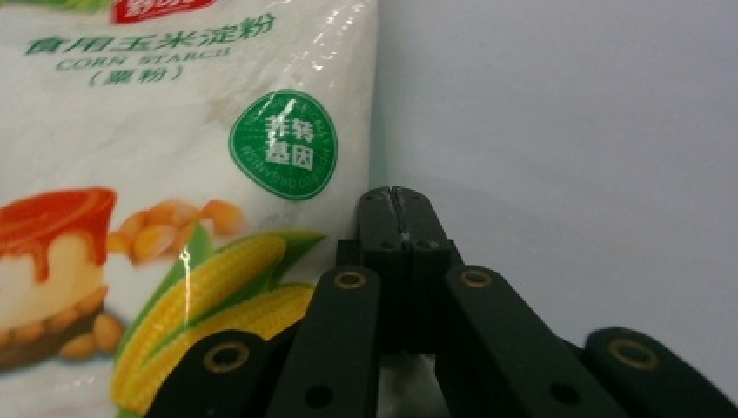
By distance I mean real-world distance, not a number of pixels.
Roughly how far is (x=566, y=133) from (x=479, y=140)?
0.092 feet

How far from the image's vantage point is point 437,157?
0.410 feet

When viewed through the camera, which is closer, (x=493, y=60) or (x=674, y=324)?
(x=674, y=324)

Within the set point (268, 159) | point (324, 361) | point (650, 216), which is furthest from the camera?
point (650, 216)

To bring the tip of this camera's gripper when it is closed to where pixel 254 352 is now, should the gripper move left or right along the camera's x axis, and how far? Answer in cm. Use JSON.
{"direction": "left", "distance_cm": 2.6}

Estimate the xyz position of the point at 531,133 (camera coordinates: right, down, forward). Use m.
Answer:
(0.054, -0.025, 0.124)

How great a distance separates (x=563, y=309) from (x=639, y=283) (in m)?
0.023

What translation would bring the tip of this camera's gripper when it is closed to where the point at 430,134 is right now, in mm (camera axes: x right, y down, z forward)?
(12, -31, 15)

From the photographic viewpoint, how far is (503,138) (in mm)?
124

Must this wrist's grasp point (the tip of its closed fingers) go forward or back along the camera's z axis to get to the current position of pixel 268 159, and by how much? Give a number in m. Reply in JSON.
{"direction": "back", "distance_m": 0.021}

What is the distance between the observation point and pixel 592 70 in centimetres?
12.6

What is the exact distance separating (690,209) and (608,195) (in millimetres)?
23

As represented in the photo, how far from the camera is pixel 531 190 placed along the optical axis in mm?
119

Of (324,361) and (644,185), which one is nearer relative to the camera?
(324,361)

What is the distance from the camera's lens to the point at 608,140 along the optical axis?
120mm

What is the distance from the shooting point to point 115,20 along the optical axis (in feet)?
0.417

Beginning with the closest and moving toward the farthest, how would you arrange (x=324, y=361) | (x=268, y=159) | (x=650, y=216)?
(x=324, y=361) < (x=268, y=159) < (x=650, y=216)

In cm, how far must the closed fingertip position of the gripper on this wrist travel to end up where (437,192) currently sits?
2.0

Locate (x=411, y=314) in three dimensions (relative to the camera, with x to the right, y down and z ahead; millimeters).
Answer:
(9, 22, 79)

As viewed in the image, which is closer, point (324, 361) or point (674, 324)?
point (324, 361)

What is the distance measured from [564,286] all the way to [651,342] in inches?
2.12

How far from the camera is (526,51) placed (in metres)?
0.132

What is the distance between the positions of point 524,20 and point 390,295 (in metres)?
0.115

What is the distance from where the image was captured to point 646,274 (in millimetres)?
109

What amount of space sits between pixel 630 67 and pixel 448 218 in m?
0.080

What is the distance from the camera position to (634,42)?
0.127 metres

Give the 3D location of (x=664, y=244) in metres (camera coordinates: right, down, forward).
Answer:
(0.087, 0.011, 0.111)
